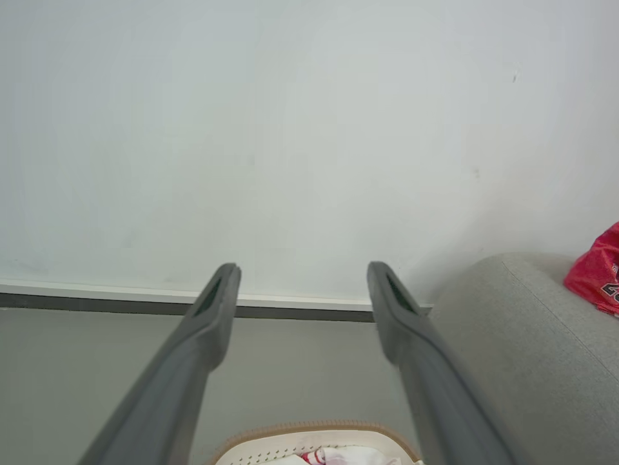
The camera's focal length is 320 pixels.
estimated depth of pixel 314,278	71.5 cm.
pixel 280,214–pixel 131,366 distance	40.1 cm.
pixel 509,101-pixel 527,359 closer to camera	Pixel 527,359.
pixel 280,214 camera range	60.7 cm.
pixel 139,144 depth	48.7 cm.
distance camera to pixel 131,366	56.1 cm.
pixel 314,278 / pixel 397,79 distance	42.2 cm.
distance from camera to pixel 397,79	51.3 cm.
